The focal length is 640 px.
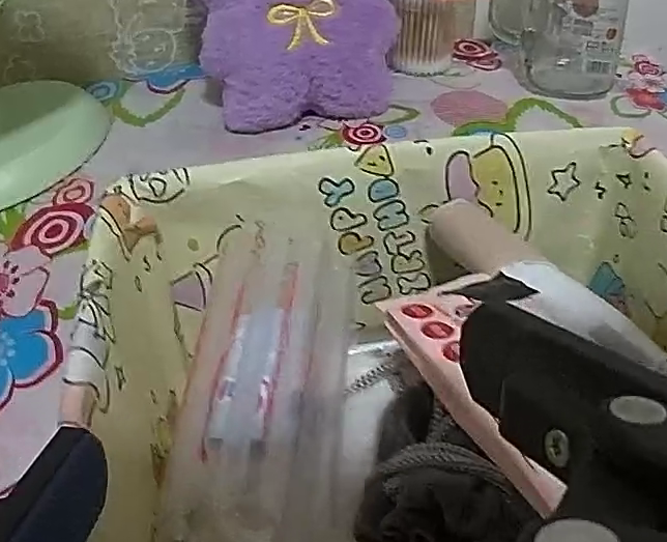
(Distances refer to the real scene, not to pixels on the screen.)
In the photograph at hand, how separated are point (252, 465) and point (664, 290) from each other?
0.151m

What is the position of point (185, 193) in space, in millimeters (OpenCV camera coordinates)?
(-47, -25, 200)

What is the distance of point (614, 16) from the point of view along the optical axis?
40.6 centimetres

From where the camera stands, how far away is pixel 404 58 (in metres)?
0.481

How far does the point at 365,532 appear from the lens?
14.0 cm

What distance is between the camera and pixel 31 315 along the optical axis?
29.5cm

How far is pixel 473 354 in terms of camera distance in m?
0.110

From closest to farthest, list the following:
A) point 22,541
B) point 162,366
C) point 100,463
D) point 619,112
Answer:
point 22,541 < point 100,463 < point 162,366 < point 619,112

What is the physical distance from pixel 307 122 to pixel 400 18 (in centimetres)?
11.8

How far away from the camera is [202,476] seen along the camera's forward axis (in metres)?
0.148

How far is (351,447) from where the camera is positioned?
16.2cm

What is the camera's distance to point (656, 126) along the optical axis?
42.4 cm

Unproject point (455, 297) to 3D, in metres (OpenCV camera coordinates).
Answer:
(0.035, 0.008, 0.181)

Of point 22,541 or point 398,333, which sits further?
point 398,333

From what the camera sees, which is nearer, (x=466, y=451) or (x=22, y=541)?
(x=22, y=541)

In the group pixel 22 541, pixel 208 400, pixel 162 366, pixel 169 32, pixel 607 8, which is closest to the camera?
pixel 22 541

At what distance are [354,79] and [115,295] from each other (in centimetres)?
28.6

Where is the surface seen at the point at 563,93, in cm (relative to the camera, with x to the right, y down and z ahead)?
(17.5, -13.4, 45.0)

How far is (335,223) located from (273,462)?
9.1cm

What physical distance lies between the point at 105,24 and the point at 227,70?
0.164 m

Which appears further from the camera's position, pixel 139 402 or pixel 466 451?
pixel 139 402

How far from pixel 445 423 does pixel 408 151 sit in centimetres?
9.6

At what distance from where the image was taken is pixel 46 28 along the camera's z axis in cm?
47.3
